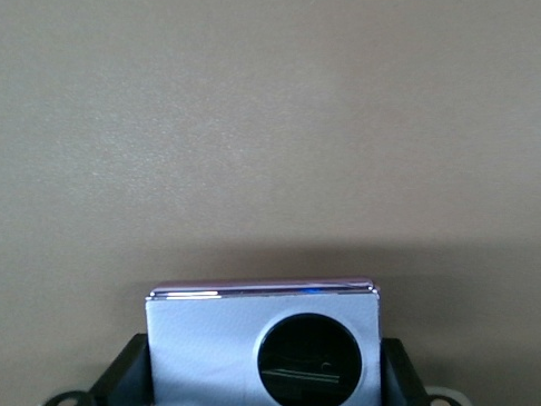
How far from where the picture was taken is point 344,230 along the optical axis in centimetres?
16.2

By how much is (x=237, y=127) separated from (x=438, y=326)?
107 millimetres

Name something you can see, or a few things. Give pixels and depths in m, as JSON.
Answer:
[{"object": "lavender-white phone", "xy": [204, 363], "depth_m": 0.140}]

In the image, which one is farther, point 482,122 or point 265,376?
point 482,122

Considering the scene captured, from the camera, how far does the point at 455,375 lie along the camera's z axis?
162 millimetres

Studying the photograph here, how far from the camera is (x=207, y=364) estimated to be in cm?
14.0

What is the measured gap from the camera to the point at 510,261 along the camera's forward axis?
16.1 cm

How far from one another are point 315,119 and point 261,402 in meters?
0.100

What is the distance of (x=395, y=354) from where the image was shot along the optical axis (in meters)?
0.136

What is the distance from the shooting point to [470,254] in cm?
16.1

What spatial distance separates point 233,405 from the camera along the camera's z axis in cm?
13.9

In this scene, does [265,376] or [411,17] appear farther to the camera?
[411,17]

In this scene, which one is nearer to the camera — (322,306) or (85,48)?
(322,306)

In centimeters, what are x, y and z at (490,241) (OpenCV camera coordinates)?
(8.5, 1.5, 16.1)

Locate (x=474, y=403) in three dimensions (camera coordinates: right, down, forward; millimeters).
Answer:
(78, 77, 162)

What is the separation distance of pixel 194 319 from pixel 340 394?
51 millimetres

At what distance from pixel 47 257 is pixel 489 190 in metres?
0.168

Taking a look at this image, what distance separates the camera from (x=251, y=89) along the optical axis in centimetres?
16.2
